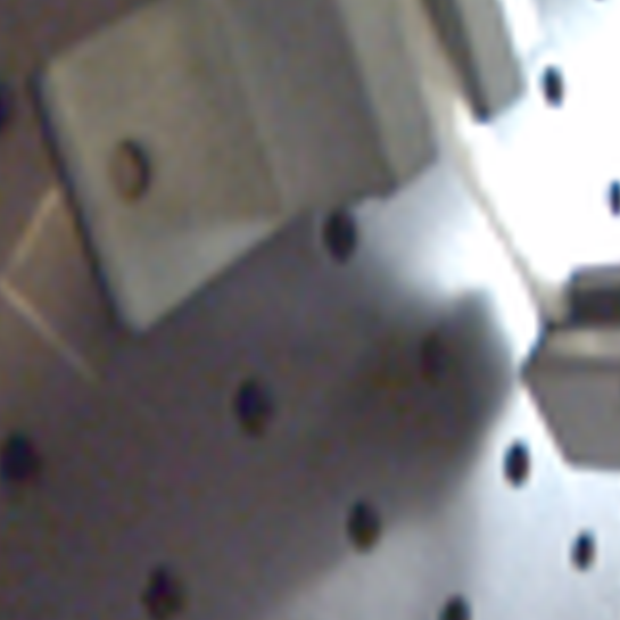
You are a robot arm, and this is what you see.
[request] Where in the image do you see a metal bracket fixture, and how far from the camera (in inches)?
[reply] [219, 119], 4.8 inches
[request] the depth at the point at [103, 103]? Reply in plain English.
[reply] It's roughly 4.4 inches from the lens.
